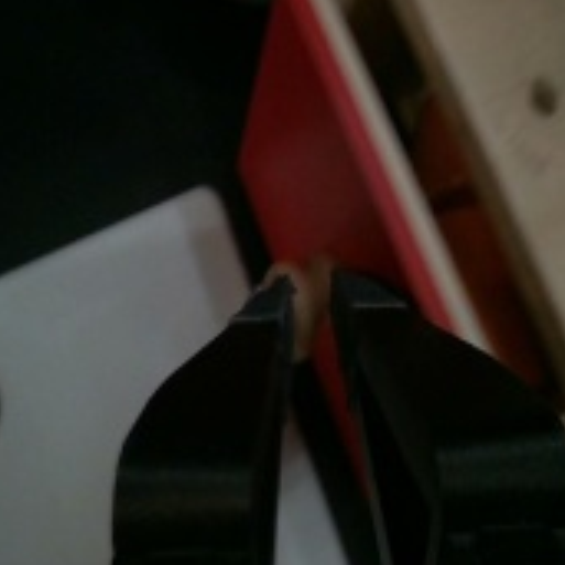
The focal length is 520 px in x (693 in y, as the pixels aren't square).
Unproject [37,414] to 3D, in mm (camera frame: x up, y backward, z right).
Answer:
(-35, -186, -86)

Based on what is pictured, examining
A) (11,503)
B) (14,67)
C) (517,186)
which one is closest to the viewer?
(517,186)

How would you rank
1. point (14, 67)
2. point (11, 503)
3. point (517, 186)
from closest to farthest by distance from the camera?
point (517, 186), point (11, 503), point (14, 67)

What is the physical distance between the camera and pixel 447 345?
0.318ft

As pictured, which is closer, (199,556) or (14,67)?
(199,556)

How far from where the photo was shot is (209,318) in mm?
207

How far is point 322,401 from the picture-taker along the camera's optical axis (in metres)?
0.208

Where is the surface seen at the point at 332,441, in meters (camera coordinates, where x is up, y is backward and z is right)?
(-0.046, -0.205, 0.019)

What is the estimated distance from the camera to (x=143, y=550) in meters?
0.073

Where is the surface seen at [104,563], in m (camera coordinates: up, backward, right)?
(-0.070, -0.179, -0.060)

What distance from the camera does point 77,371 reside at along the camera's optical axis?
192 mm

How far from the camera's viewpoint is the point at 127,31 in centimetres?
23.2

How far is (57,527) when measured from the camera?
0.587 feet

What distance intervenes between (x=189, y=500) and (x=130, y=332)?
13.4cm

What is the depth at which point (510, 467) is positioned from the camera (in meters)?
0.073

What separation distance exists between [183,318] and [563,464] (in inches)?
6.05

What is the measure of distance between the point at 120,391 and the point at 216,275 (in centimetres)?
4.9

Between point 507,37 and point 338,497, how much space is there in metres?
0.134

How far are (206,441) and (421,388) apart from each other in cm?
3.5

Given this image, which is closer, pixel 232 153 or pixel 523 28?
pixel 523 28

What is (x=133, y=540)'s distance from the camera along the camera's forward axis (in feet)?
0.240

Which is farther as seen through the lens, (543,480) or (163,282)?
(163,282)
